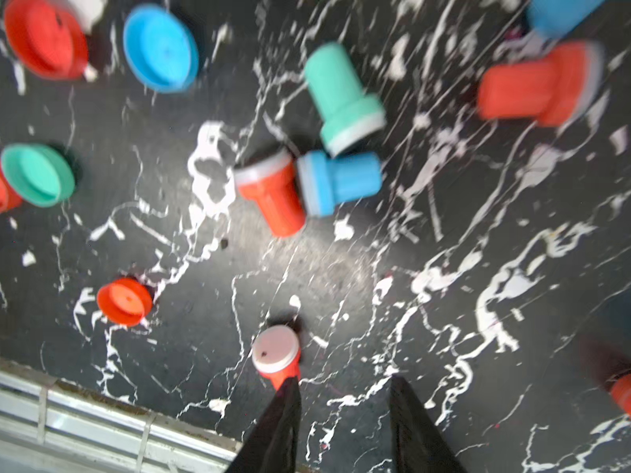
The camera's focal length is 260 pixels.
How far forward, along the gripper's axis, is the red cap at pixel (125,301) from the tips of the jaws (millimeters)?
62 millimeters
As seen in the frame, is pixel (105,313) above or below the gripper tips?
Above
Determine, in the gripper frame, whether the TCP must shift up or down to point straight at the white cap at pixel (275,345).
Down
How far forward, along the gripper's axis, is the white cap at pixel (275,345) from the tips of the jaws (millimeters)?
46 millimeters
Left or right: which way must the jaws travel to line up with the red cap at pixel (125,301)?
Left
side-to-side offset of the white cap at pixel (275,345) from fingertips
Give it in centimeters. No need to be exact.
Left by 4 centimeters
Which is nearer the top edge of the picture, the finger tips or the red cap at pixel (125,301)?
The red cap at pixel (125,301)
